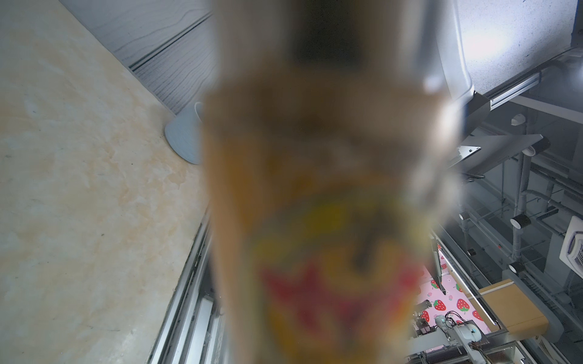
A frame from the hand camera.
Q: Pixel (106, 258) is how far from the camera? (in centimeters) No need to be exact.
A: Pixel (106, 258) sits about 24 centimeters away.
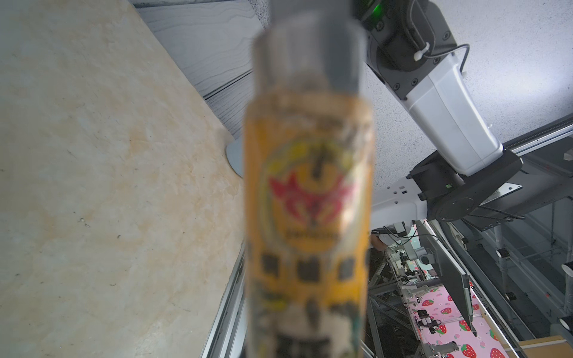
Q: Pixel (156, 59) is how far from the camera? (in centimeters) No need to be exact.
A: Pixel (156, 59) sits about 42 centimeters away.
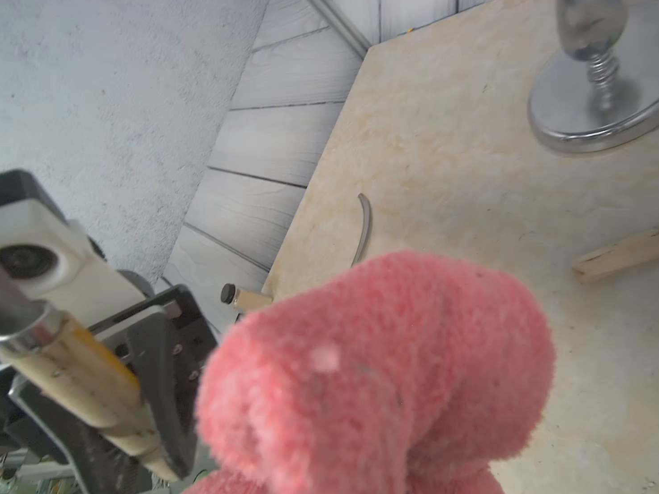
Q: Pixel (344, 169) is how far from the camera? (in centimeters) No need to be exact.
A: Pixel (344, 169) sits about 65 centimeters away.
